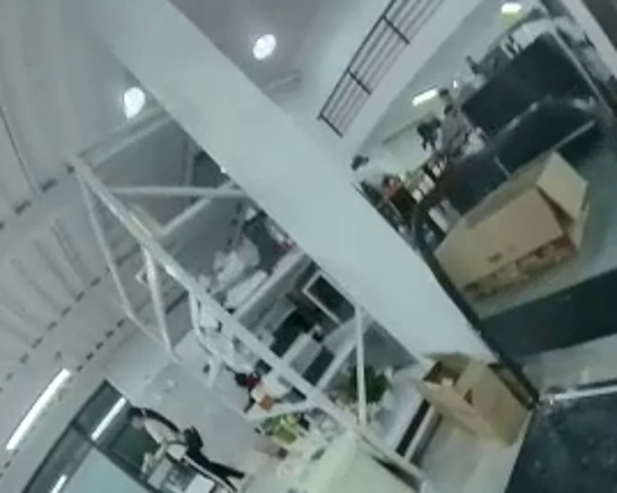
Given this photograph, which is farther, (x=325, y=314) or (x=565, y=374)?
(x=325, y=314)

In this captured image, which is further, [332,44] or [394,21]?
[332,44]

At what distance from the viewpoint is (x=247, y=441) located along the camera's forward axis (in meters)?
5.356

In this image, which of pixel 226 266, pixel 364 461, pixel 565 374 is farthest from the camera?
pixel 226 266

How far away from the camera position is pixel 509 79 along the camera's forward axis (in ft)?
6.268

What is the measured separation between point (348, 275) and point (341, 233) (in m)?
0.167

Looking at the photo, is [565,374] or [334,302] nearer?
[565,374]

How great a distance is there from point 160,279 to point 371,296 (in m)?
0.949

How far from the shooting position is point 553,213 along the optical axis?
1037 millimetres

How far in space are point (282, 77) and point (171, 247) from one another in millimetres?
8064

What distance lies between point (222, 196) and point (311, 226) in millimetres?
451

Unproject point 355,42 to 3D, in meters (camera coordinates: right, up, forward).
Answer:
(0.716, 4.280, 7.268)

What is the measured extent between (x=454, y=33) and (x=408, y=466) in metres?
7.189

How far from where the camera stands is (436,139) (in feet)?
13.826

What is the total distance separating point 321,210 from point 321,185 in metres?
0.105

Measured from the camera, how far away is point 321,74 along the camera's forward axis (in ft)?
27.226

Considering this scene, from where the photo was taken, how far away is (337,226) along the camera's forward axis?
1.427 m

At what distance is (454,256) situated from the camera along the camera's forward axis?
1462mm

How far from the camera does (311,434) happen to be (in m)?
2.374

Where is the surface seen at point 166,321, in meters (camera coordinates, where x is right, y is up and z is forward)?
(-0.869, -0.414, 2.192)

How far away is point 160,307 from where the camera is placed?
6.270 ft

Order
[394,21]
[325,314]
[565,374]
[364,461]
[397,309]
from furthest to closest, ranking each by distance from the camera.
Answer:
[394,21] > [325,314] > [397,309] > [364,461] > [565,374]

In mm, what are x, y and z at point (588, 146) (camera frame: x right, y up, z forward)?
(1719, 778, 1815)
